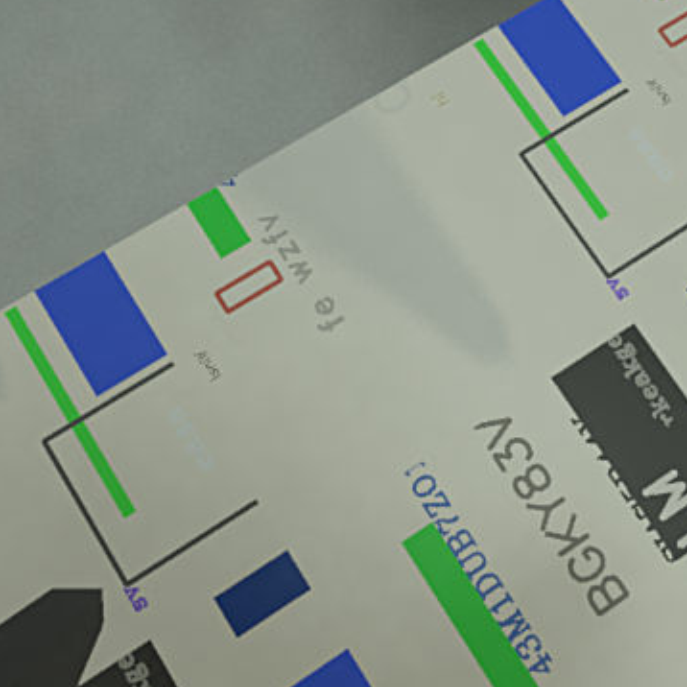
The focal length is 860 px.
What depth would a depth sensor at the camera report for pixel [306, 405]? -> roughly 14.7 centimetres
depth from camera for pixel [150, 428] -> roughly 14.4 centimetres
What depth does the camera see the book @ [440, 451] at? -> roughly 14.7 centimetres
Let me know the depth of pixel [409, 292]. -> roughly 15.2 centimetres
Depth of pixel [615, 152] from the viewer? -> roughly 15.9 centimetres
Pixel [215, 473] is less than 6 centimetres from camera, true? -> no
From this vantage point, how far off is pixel [505, 426]? -> roughly 14.8 centimetres
